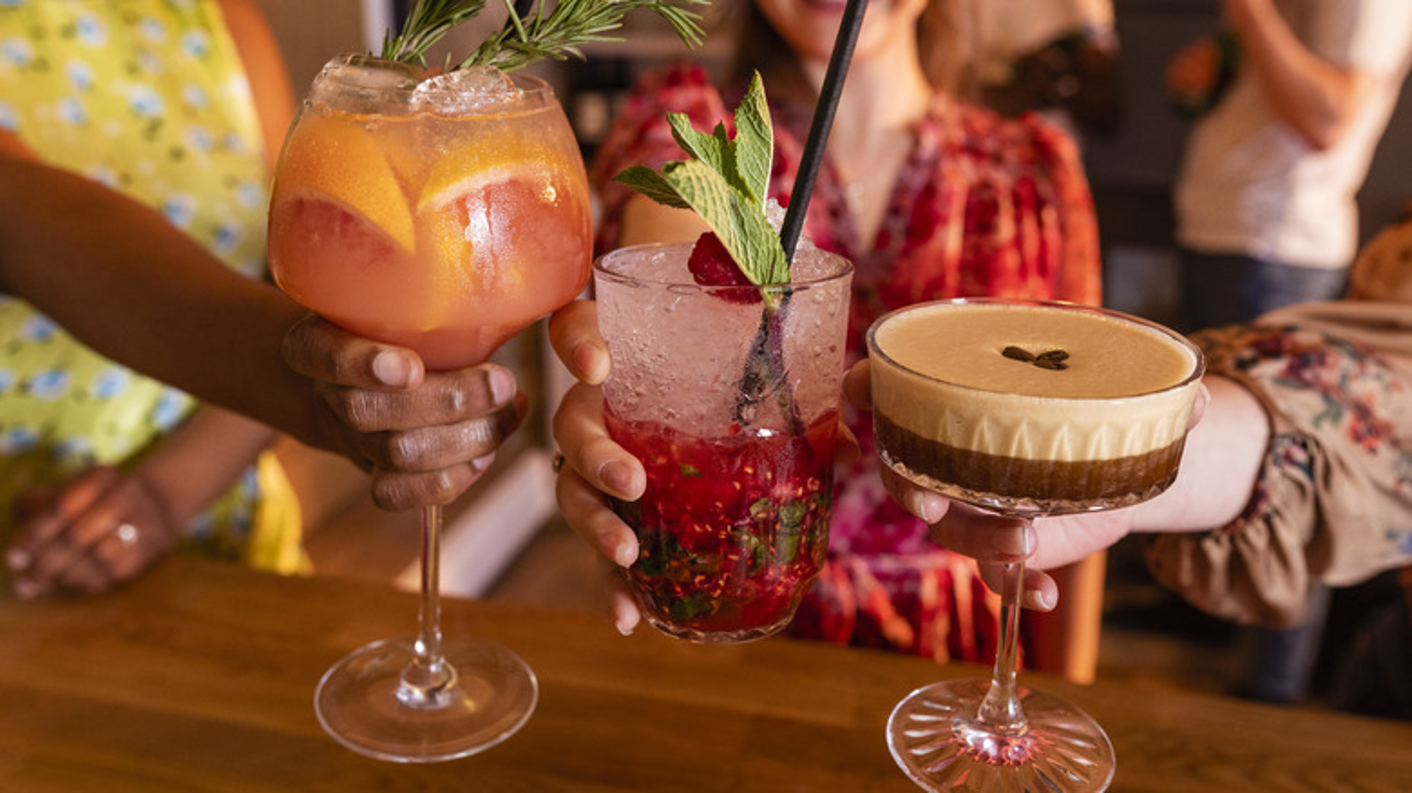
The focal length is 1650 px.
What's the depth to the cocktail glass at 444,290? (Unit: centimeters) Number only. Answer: 52.1
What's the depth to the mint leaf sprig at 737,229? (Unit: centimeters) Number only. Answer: 49.0
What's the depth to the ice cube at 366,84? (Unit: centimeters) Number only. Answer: 52.4
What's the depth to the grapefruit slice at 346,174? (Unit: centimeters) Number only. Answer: 51.5
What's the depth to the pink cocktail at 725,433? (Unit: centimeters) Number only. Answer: 52.1
